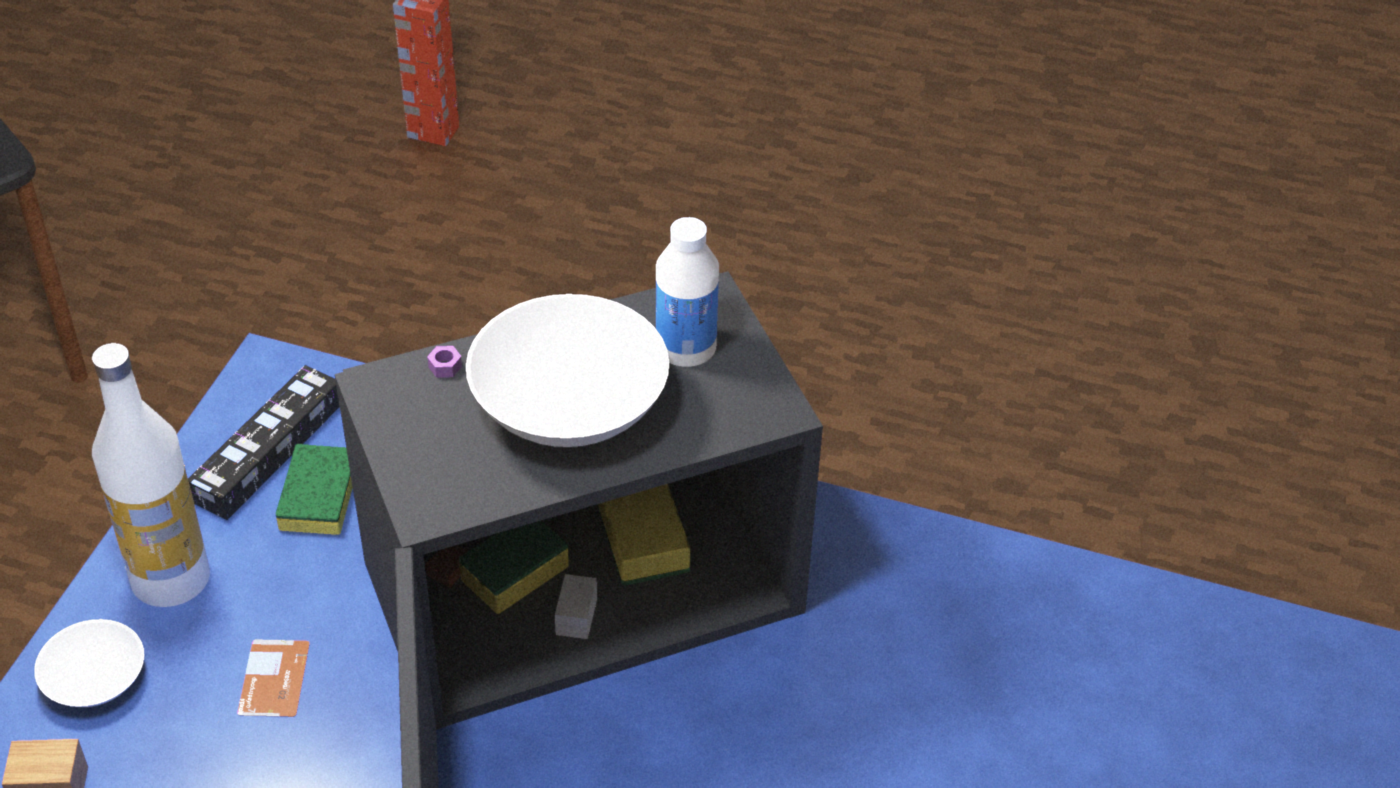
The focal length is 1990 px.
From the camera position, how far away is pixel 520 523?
165.7 cm

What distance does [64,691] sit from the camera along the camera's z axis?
1825 mm

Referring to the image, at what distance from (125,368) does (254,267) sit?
74.31 inches

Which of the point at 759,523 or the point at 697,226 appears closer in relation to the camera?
the point at 697,226

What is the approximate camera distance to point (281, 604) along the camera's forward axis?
1.91m

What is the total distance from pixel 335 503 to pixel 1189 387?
187.5 cm

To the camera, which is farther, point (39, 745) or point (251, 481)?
point (251, 481)

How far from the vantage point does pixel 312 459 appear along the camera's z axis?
6.574 feet

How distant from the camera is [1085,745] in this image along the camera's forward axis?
181.2 centimetres

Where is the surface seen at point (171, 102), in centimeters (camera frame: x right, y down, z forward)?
(-103.6, -57.1, 389.2)

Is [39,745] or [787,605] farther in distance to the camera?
[787,605]

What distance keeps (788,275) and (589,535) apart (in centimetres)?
168.4

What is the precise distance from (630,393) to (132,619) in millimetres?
549

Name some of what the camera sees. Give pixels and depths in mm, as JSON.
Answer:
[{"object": "bowl", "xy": [89, 663], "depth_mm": 1849}]

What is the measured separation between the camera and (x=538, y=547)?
6.223 feet

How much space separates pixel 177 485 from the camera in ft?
5.94

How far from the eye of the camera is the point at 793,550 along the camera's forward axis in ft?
6.04

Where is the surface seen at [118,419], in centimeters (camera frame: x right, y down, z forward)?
(-51.1, 2.2, 174.7)
